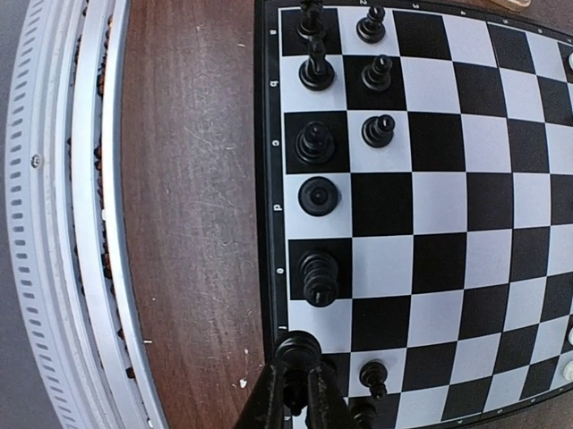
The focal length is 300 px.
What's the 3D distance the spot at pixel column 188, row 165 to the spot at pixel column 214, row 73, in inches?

~2.3 in

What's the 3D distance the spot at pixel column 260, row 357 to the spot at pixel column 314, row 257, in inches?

~3.1 in

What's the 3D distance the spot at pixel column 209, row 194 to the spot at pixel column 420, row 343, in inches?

~5.7 in

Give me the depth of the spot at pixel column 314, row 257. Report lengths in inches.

~5.6 in

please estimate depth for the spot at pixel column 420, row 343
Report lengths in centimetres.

~14.7 cm

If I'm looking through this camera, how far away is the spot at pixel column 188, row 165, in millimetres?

~167 mm

